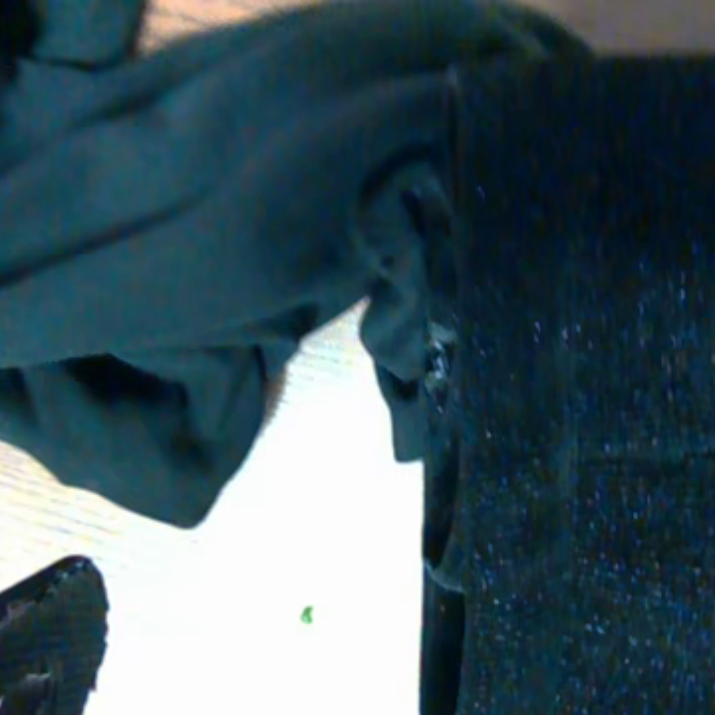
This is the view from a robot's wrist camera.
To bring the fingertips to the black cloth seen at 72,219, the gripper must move 9 centimeters to the left, 3 centimeters up and 11 centimeters forward.
